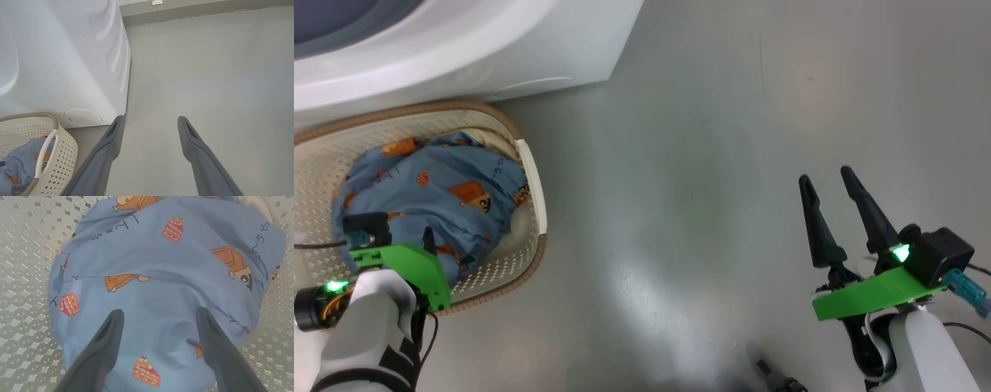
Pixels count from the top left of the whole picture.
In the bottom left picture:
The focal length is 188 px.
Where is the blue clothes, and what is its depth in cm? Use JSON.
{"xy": [165, 261], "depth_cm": 14.3}
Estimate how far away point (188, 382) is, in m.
0.13
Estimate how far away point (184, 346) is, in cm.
12.3
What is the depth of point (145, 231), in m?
0.16
